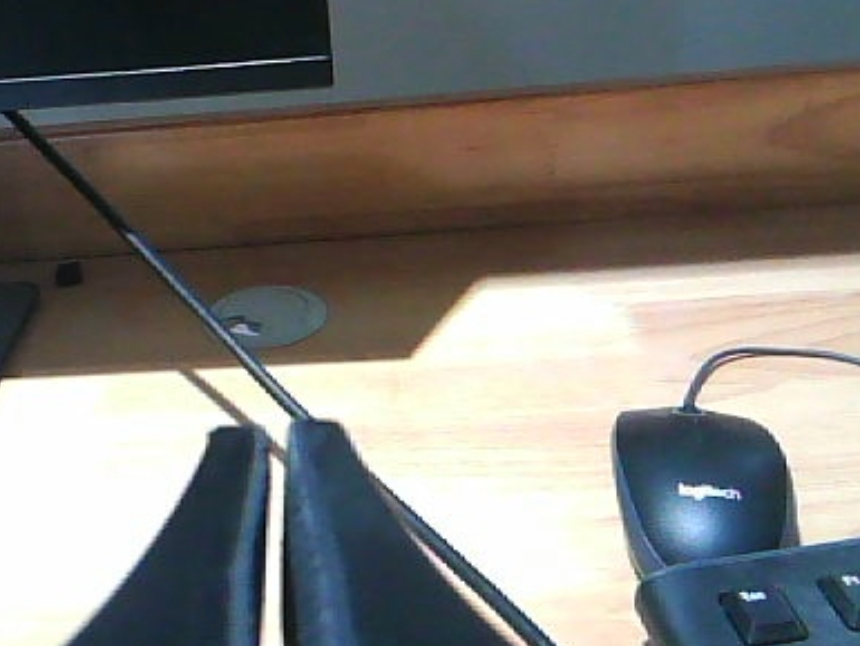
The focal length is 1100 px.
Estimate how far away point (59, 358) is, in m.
0.59
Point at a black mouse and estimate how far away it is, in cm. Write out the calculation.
Position in the image: (702, 477)
Edges: (620, 497), (784, 462)
Apparent size = sqrt((784 - 620)**2 + (497 - 462)**2) = 168 px
True size ~ 6.1 cm
Distance from the camera = focal length * true size / apparent size = 1100 * 6.1 / 168 = 39.9 cm
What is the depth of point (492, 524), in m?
0.44
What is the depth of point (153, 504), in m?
0.47
